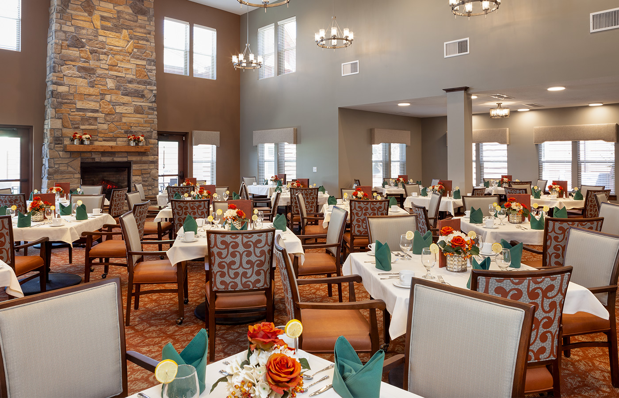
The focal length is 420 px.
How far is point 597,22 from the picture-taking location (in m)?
6.90

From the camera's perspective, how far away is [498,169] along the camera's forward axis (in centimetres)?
1252

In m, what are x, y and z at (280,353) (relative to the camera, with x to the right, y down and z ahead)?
(-0.08, 0.43, 1.17)

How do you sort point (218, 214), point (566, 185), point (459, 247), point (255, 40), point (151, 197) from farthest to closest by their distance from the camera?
point (255, 40)
point (151, 197)
point (566, 185)
point (218, 214)
point (459, 247)

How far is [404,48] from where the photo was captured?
30.7 ft

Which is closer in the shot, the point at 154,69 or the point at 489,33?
the point at 489,33

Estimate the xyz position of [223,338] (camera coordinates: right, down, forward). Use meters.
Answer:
(-0.74, 1.20, 3.61)

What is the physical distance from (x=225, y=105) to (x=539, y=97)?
8524 millimetres

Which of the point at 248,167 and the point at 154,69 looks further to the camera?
the point at 248,167

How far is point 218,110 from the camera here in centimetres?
1280

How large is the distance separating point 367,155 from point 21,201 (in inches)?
322

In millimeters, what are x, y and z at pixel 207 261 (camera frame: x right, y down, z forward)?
(-888, 545, 3662)

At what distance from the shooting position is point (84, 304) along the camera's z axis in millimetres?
1663

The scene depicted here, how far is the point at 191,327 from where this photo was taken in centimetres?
385

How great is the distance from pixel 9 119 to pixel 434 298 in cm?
1073

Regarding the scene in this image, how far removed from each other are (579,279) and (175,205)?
4329 mm

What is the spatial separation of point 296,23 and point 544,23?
6.40m

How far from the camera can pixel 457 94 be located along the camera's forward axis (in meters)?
8.62

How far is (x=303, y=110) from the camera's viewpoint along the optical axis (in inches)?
453

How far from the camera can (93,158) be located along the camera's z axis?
394 inches

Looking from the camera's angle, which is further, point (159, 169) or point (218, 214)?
point (159, 169)

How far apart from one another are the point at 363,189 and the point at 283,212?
12.6 feet

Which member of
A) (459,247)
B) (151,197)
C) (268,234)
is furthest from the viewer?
(151,197)
